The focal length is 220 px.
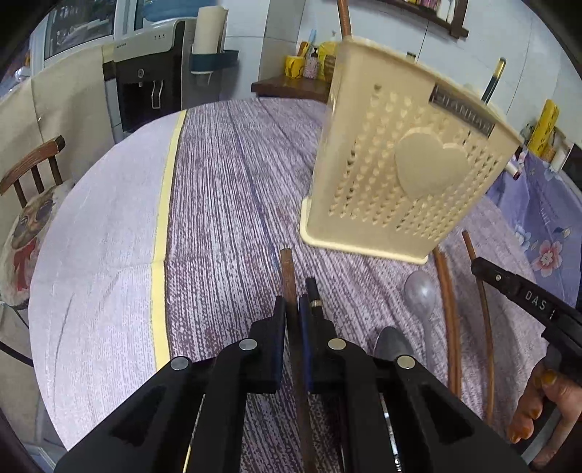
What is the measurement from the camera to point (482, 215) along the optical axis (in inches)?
11.69

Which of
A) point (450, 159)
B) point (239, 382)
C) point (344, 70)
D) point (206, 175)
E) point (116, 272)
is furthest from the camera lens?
point (206, 175)

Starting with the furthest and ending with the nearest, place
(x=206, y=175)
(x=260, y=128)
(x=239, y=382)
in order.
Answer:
(x=260, y=128)
(x=206, y=175)
(x=239, y=382)

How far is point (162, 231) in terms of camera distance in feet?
0.55

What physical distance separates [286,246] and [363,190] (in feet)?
0.25

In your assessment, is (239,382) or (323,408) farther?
(323,408)

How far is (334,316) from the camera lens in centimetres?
14.8

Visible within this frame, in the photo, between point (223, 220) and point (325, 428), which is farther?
point (223, 220)

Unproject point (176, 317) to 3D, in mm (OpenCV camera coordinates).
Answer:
(-76, 48, 127)

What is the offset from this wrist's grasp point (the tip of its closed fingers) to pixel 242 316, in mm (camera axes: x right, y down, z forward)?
(-32, 12, 7)

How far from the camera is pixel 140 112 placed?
565mm

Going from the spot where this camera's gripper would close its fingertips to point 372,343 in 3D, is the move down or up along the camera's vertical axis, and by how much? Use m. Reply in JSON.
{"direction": "down", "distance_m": 0.035}

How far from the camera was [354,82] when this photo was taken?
85 millimetres

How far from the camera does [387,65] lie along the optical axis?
73mm

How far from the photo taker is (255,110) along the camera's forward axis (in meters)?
0.38

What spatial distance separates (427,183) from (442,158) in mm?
22

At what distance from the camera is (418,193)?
13.2cm

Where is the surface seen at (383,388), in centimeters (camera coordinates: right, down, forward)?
(3.4, 5.3, 6.4)

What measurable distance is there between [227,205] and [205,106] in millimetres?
322

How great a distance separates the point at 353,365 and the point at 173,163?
26.6 cm

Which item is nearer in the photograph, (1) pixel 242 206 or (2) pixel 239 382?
(2) pixel 239 382

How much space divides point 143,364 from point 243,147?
26.6 cm

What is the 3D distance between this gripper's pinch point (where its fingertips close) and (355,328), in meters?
0.05

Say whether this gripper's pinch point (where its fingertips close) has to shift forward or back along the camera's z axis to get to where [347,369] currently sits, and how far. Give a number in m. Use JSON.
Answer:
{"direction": "back", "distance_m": 0.067}

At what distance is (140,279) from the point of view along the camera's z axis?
137 mm

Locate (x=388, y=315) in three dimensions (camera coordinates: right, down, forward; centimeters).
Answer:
(7.4, 5.5, 15.4)

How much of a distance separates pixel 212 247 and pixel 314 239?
82mm
